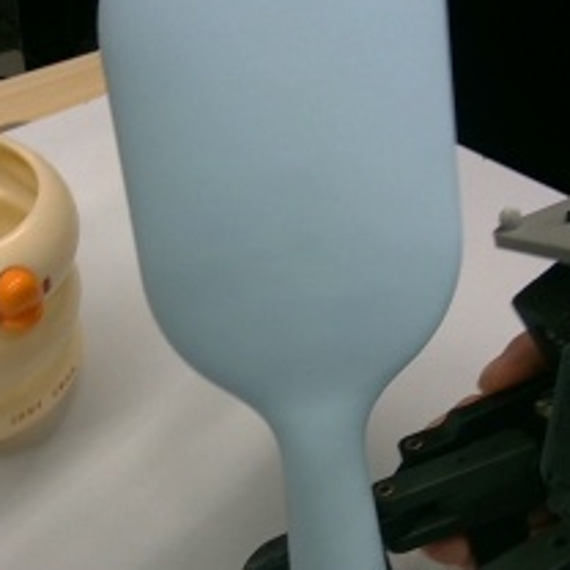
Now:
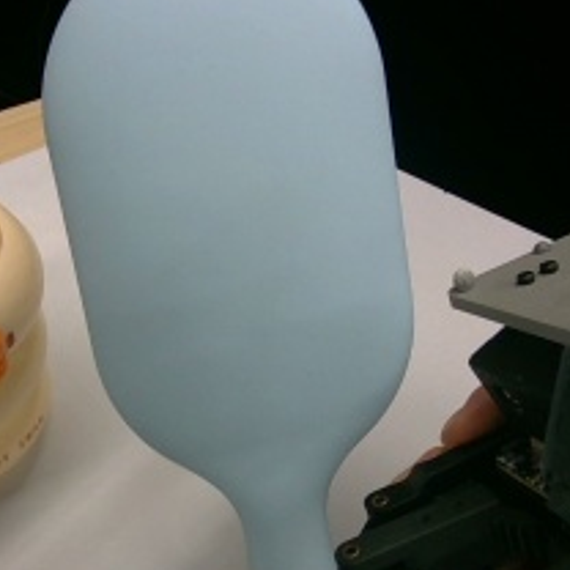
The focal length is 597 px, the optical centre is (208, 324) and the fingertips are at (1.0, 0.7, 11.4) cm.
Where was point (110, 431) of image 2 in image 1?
[146, 380]
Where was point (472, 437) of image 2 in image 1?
[511, 383]
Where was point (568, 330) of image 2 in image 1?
out of view
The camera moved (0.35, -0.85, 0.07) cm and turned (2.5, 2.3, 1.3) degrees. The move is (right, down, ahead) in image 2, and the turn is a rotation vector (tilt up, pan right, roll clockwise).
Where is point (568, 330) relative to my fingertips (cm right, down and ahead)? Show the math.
Same point in image 1: out of view, so can't triangulate
Depth ≈ 12.4 cm
Right of the camera = (x − centre x) × depth / focal length = (568 − 208) × 12.4 / 597 = 7.5 cm
Down from the camera = (y − centre y) × depth / focal length = (330 − 324) × 12.4 / 597 = 0.1 cm
Offset = (right, down, depth) − fingertips = (7.5, 0.1, 12.4) − (1.0, 0.7, 11.4) = (6.5, -0.6, 1.0) cm
Between the fingers? no
